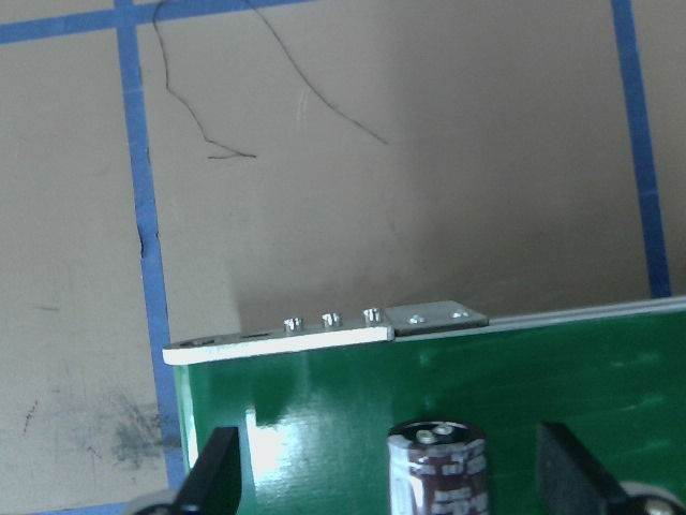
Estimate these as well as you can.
Shift needed to aim at the capacitor seen at <438, 469>, excluding any forward motion? A rough figure will do.
Answer: Right by 18 mm; down by 11 mm.
